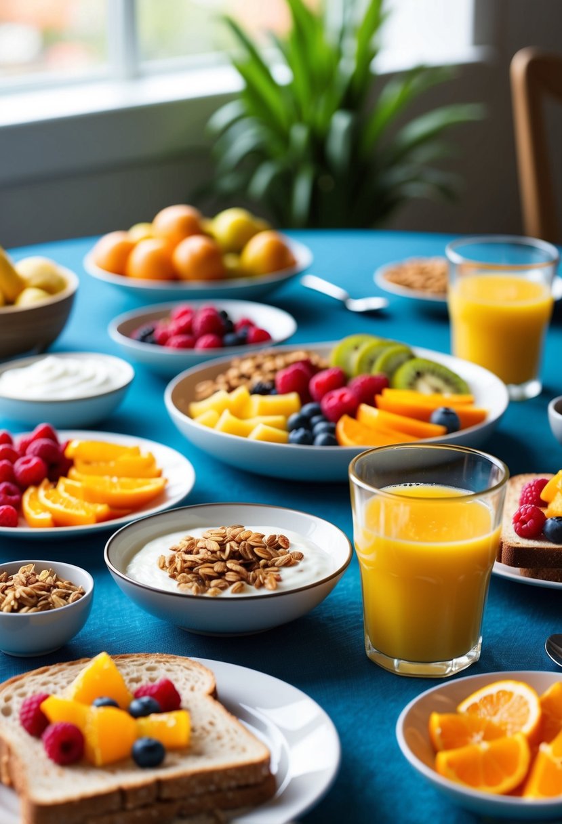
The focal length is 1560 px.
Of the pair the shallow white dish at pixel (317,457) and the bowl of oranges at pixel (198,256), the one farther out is the bowl of oranges.
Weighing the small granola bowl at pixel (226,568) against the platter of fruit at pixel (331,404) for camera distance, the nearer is the small granola bowl.
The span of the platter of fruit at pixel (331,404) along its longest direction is 235 mm.
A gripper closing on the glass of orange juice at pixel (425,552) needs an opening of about 73 mm.
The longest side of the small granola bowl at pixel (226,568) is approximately 132 mm.
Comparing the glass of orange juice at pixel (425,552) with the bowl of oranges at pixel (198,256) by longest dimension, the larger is the bowl of oranges.
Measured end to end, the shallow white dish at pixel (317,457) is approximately 215 mm.
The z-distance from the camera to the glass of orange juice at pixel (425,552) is 813 mm.
